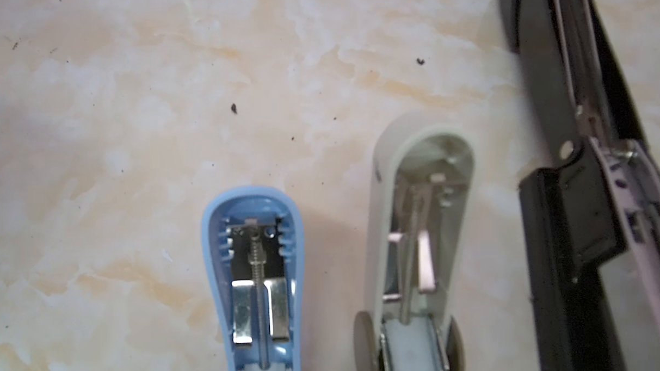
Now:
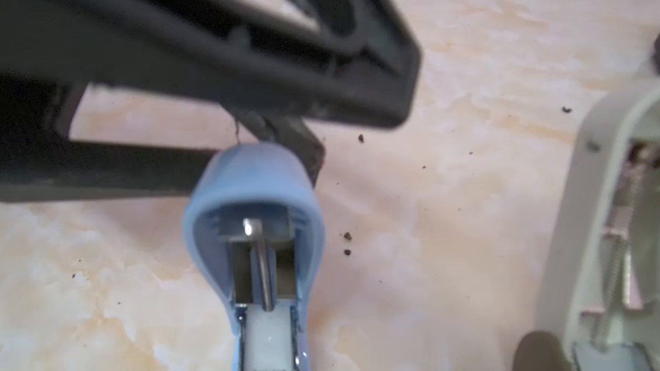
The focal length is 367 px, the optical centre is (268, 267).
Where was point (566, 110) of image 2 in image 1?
[420, 62]
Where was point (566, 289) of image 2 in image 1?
[372, 286]
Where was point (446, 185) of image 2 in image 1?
[312, 157]
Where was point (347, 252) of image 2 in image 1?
hidden
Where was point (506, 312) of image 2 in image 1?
[355, 282]
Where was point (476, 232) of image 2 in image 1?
[336, 205]
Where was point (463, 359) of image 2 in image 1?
[319, 331]
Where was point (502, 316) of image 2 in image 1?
[352, 287]
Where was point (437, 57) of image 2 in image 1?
out of view
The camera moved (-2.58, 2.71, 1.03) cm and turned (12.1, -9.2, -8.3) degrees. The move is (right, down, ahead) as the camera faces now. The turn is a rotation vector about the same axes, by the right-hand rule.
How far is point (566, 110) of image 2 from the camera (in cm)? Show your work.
Same point in image 1: (420, 62)
Lens distortion: small, but non-square pixels can throw off triangulation
Depth by eye ≈ 17.9 cm
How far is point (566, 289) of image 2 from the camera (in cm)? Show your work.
Same point in image 1: (372, 286)
Lens distortion: small
Without the rotation = (372, 286) rotated by (-12.1, 9.2, 8.3) degrees = (435, 391)
Parallax in x = 435 - 566 = -131 px
Pixels from centre = 435 - 268 = 167 px
Depth = (focal length × move right - pixels from centre × move ahead) / parallax = (367 × (-2.58) - 167 × 1.03) / (-131) = (-946.86 - 172.01) / (-131) = -1118.87 / (-131) = 8.5 cm
